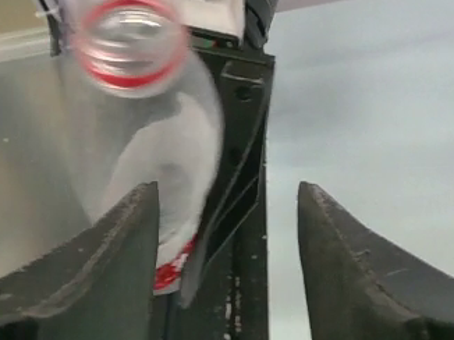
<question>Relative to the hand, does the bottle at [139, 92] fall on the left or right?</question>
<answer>Left.</answer>
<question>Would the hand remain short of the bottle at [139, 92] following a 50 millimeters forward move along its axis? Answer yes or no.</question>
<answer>No.</answer>
